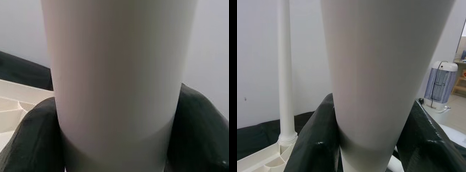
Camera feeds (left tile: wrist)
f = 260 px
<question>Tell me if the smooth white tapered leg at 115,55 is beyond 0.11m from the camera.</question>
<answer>No.</answer>
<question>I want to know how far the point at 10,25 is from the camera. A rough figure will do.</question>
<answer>44cm.</answer>
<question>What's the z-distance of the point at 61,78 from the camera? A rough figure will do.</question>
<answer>6cm.</answer>
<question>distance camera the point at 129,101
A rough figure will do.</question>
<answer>6cm.</answer>
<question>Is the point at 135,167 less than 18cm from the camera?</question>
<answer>Yes.</answer>
